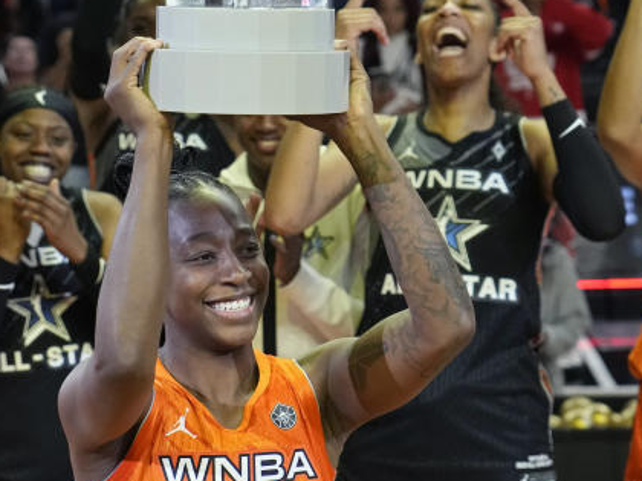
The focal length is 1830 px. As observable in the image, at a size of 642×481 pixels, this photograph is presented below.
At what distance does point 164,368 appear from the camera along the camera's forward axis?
271 centimetres

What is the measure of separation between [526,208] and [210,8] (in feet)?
5.53

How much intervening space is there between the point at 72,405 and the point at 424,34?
5.77 feet

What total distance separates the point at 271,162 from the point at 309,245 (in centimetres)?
24

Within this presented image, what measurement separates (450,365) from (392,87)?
13.4ft

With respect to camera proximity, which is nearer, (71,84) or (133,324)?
(133,324)

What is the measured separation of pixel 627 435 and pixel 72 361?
3019 millimetres

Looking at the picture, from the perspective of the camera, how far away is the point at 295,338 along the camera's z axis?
4.29 m

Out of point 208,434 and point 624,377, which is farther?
point 624,377

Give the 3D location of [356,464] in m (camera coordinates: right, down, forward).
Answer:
(0.08, 0.48, 3.93)

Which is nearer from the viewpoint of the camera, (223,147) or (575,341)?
(223,147)

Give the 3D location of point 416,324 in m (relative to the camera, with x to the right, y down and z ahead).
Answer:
(0.14, 0.12, 2.63)

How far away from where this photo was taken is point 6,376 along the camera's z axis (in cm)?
398

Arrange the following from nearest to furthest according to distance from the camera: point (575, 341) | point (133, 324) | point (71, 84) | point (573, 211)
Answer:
point (133, 324) < point (573, 211) < point (71, 84) < point (575, 341)

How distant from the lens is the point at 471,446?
12.7 feet

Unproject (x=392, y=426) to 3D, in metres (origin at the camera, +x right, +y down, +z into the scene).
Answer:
(0.15, 0.40, 3.89)

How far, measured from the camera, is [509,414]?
391 centimetres

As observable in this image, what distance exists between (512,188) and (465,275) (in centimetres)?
23

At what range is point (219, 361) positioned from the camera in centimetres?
269

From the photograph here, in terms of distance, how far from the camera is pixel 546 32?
7.41 meters

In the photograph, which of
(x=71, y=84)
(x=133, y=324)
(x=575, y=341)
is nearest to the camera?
(x=133, y=324)

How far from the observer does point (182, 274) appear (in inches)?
103

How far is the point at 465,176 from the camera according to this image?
13.1ft
